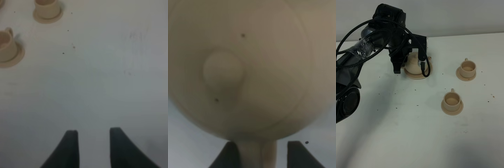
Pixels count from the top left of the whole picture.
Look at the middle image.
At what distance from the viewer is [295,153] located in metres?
0.098

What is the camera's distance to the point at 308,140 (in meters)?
0.164

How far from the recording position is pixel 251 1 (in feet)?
0.232

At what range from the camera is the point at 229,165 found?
8.9cm

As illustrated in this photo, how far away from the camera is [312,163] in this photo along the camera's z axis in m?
0.089

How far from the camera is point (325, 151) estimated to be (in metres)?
0.163

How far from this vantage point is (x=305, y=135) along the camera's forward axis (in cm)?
16.2
